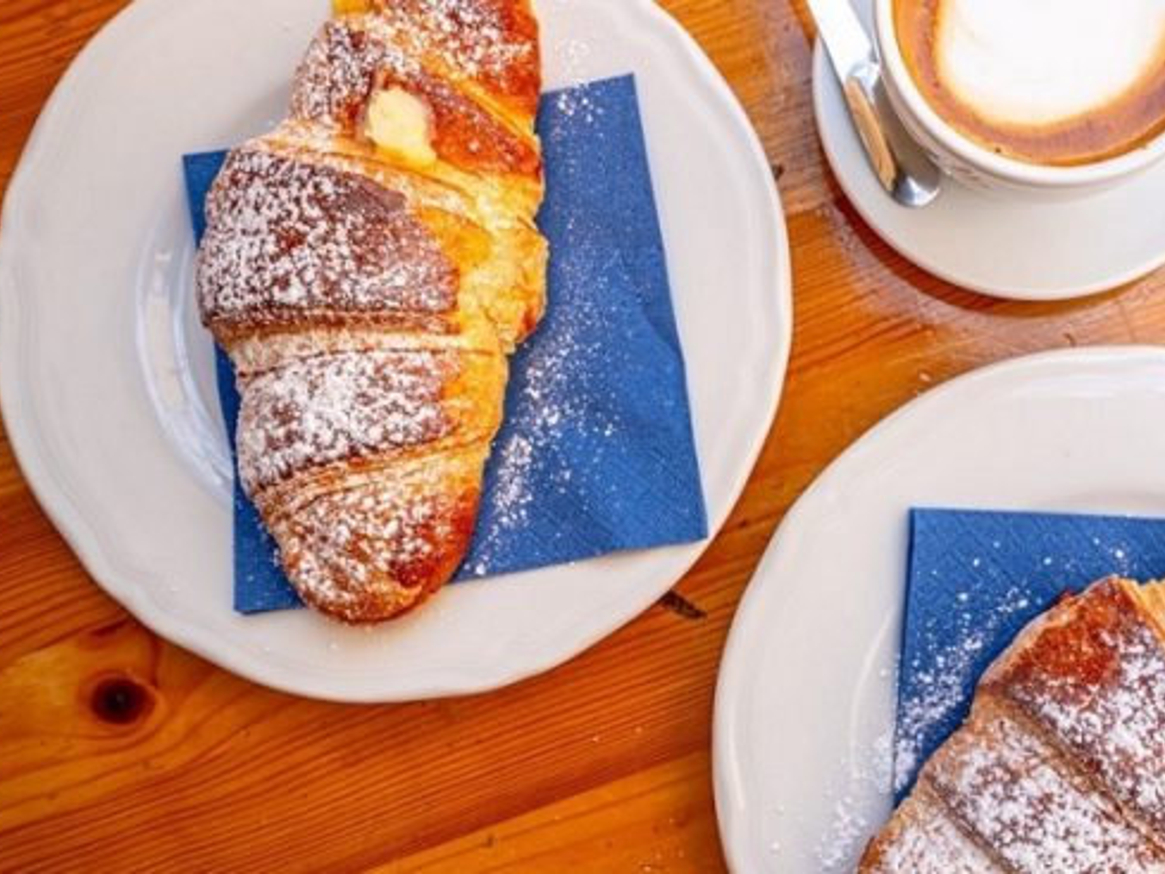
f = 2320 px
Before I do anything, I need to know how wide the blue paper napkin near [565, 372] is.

about 0.144 meters

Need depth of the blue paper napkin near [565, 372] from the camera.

about 0.638 meters

